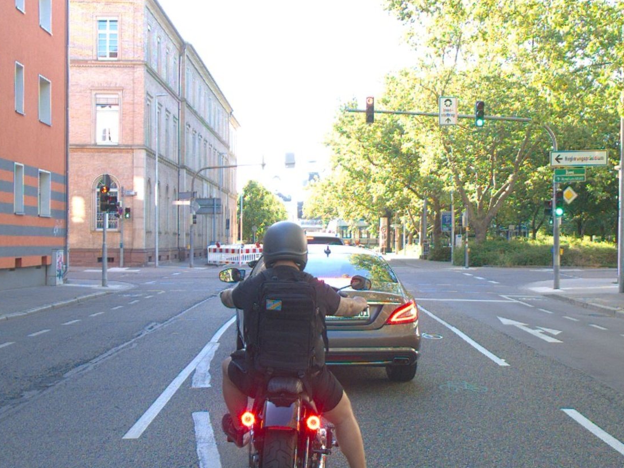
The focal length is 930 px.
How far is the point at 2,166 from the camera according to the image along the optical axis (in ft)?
81.8

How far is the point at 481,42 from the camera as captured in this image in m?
23.8

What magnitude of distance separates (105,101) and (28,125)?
71.6ft

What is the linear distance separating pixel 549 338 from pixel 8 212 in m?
16.2

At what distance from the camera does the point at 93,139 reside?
48.5 metres

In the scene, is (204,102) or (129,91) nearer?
(129,91)

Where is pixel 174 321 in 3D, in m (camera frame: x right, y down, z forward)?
(-2.63, 1.61, 17.86)

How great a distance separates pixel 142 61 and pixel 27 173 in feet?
73.0

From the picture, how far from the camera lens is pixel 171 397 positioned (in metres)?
9.12

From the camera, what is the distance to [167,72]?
56768 mm

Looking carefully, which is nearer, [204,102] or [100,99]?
[100,99]

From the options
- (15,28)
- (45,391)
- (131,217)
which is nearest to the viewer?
(45,391)

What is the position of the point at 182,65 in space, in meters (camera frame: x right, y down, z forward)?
(-8.43, -10.46, 60.83)

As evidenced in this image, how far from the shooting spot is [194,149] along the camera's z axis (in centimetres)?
6678

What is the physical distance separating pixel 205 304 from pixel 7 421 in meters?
14.5

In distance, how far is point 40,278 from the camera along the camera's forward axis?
29040 millimetres

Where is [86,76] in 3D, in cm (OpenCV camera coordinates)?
(-1169, -779, 4842)

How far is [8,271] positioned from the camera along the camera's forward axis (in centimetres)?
2603

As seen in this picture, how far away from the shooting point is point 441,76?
52509 millimetres

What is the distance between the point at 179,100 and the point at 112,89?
39.1ft

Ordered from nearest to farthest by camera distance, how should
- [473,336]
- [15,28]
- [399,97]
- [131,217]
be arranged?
1. [473,336]
2. [15,28]
3. [131,217]
4. [399,97]

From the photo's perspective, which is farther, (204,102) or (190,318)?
(204,102)

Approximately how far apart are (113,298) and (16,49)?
7212 millimetres
